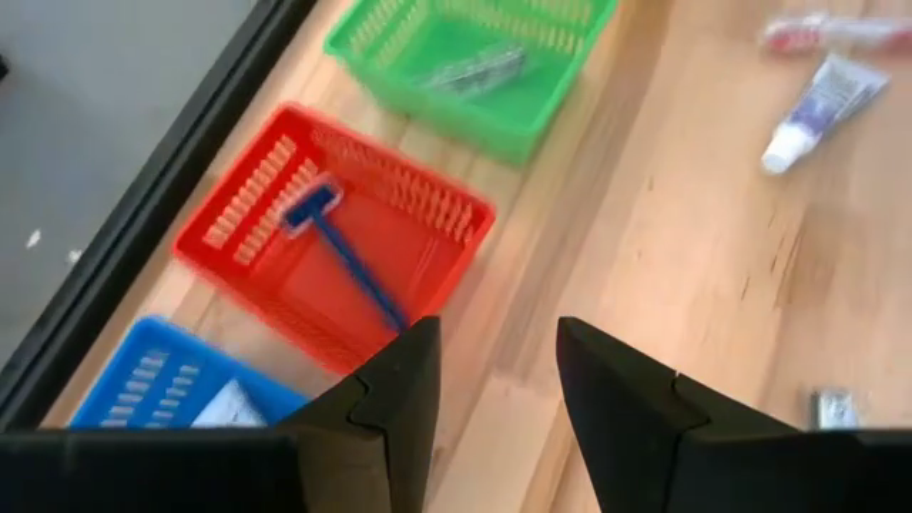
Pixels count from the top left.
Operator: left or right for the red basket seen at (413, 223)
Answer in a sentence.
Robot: The lateral correction needed for the red basket seen at (413, 223) is to the left.
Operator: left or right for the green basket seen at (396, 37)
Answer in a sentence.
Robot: The lateral correction needed for the green basket seen at (396, 37) is to the left.
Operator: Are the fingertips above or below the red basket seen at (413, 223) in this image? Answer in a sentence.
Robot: The fingertips appear below the red basket seen at (413, 223) in the image.
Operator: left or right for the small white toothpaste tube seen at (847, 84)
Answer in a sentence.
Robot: The lateral correction needed for the small white toothpaste tube seen at (847, 84) is to the right.
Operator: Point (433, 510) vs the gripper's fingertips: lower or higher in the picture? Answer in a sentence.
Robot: Point (433, 510) is lower in the picture.
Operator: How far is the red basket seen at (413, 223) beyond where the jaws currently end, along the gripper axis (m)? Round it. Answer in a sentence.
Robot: In the gripper's forward direction, the gap from the tips to the red basket seen at (413, 223) measures 0.19 meters.
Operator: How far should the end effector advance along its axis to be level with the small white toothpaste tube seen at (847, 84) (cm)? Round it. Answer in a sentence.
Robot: The approach depth from the fingertips to the small white toothpaste tube seen at (847, 84) is about 20 centimeters.
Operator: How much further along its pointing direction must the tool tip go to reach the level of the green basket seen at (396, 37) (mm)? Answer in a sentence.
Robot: Moving straight along its axis, the tool tip reaches the level of the green basket seen at (396, 37) after 268 millimeters.
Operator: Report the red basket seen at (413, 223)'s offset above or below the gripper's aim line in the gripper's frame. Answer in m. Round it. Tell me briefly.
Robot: Shift 0.02 meters down.
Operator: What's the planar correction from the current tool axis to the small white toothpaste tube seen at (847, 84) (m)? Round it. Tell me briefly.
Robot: Move 0.23 meters to the right and 0.06 meters up.
